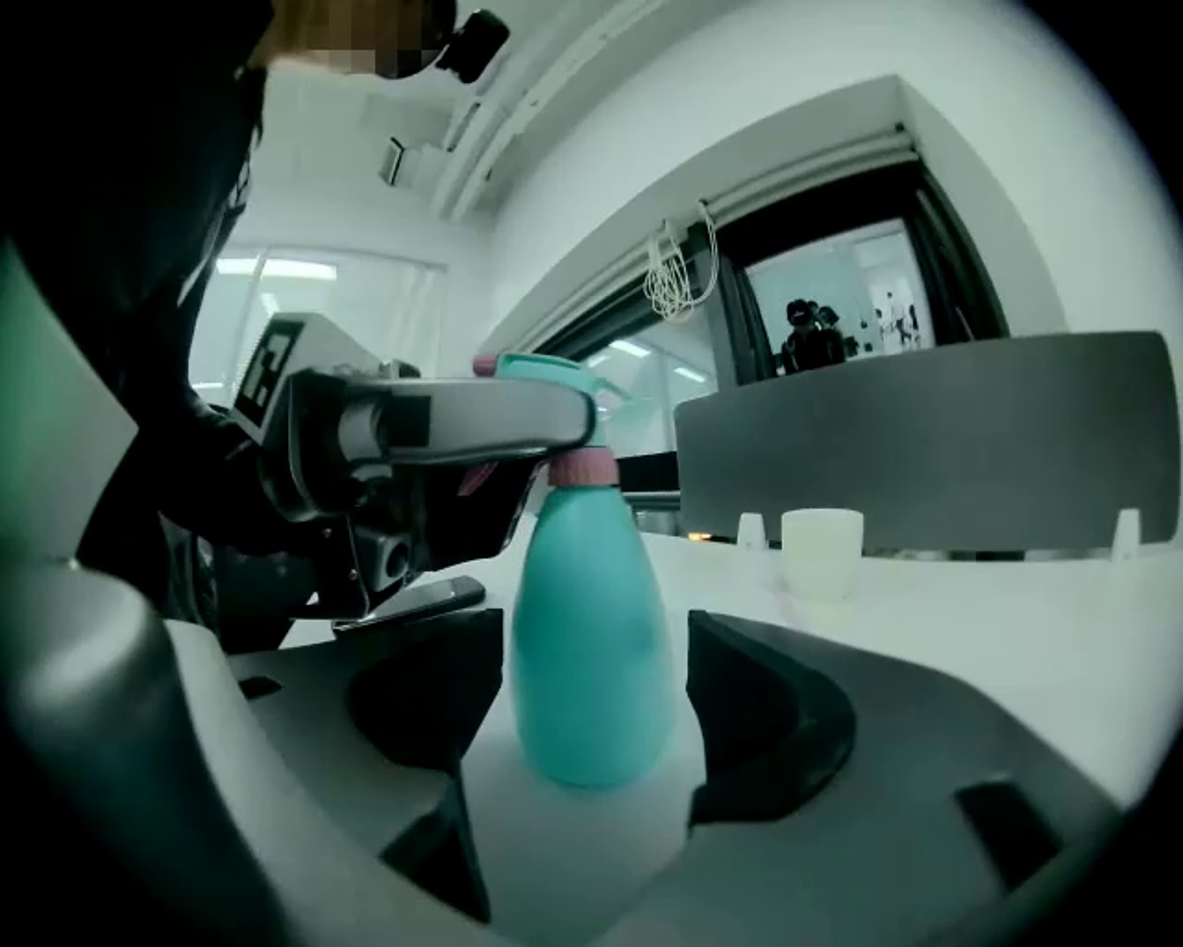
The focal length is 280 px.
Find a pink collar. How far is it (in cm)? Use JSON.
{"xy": [586, 468], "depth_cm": 10.5}
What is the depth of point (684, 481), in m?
0.49
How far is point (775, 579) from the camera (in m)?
0.28
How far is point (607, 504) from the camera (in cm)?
10.4
